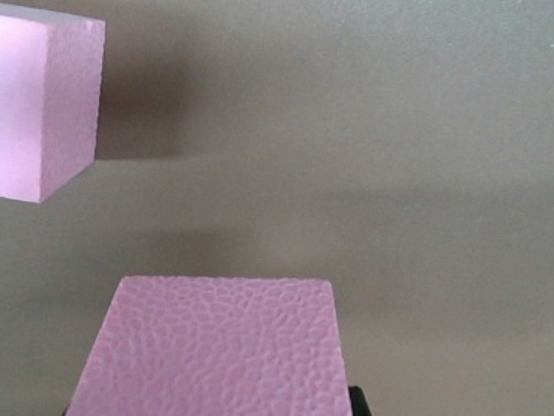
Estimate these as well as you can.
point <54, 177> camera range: 20 centimeters
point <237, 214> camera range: 25 centimeters
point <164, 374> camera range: 13 centimeters
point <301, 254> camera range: 26 centimeters
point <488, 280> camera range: 26 centimeters
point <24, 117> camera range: 18 centimeters
